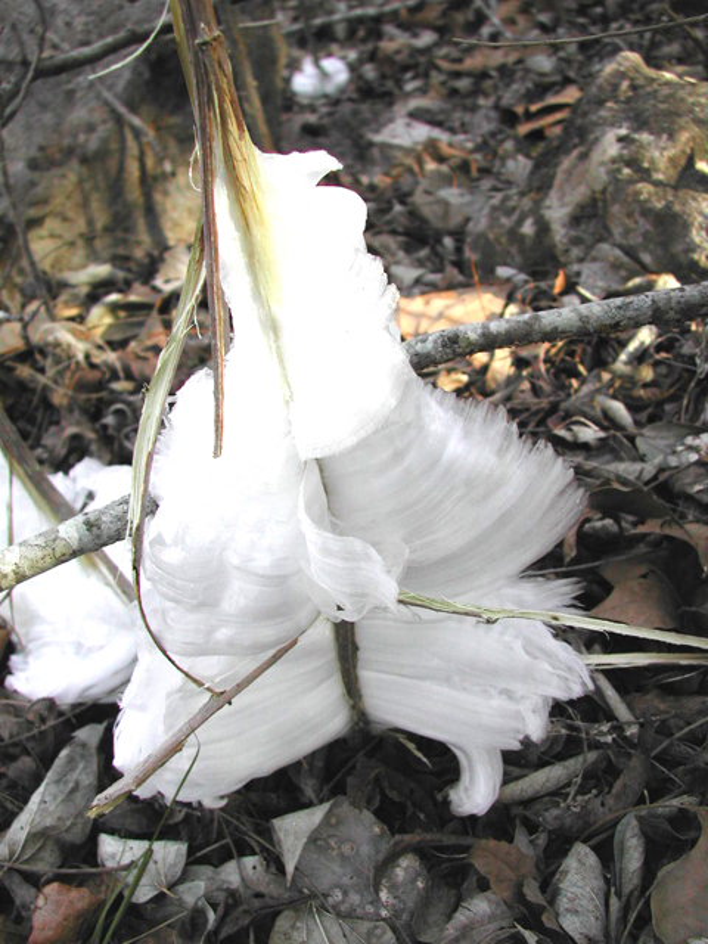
> how long is the thin twig at 180,736 actually, not in the image
Reply in plain English.
Roughly 68mm at its longest.
> How far would I have to move to get from the white ice sliver at 341,528 to the dry brown leaf at 450,309 in a straight line? Reply in plain English.
Roughly 225mm in a straight line.
> How wide is the white ice sliver at 341,528, so I know how far to open the claw? Reply in plain English.
108mm
> Estimate the physical length of the white ice sliver at 341,528 from the picture. Reply in plain English.
167mm or so.
> Which is the closer of the two, the white ice sliver at 341,528 or the dry brown leaf at 450,309? Reply in plain English.
I'd say the white ice sliver.
> Camera-to-thin twig at 180,736 range? Reply in plain English.
Somewhere near 288mm.
